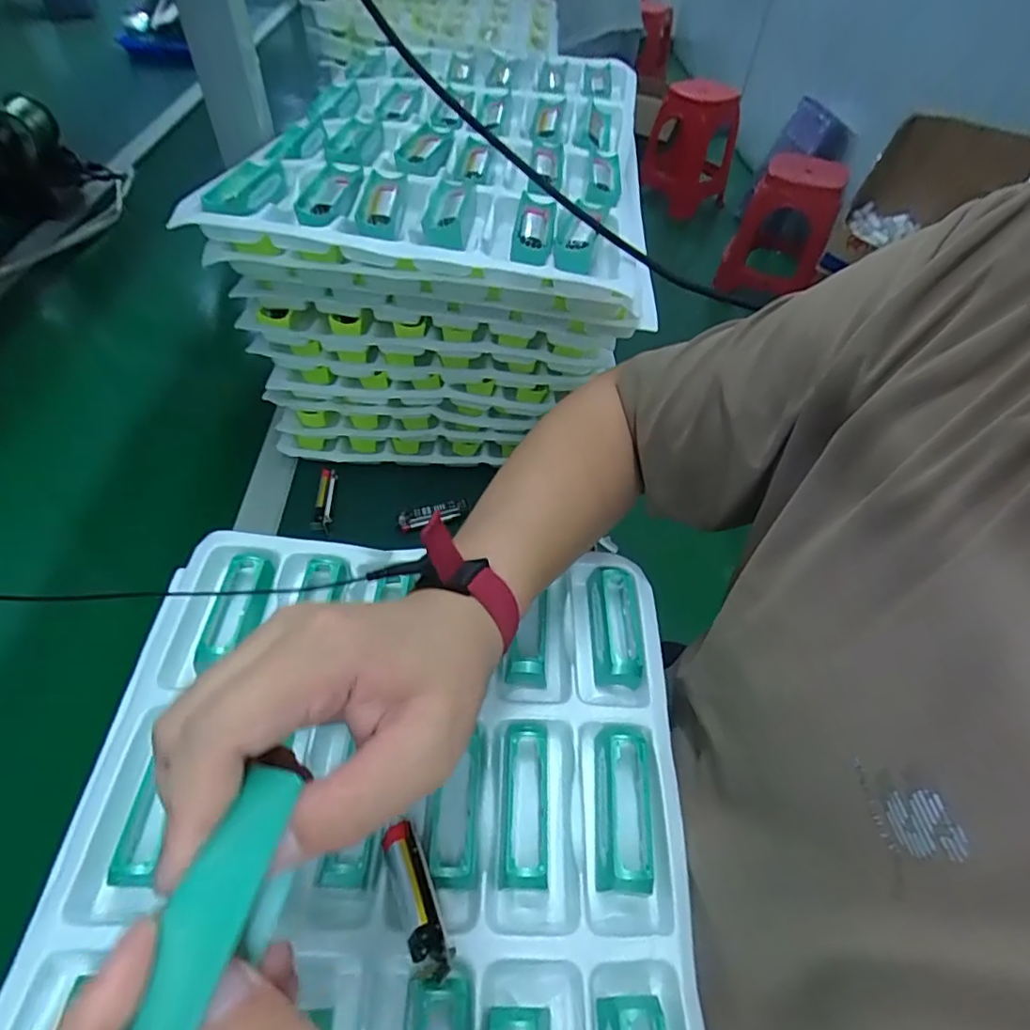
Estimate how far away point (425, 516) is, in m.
0.528
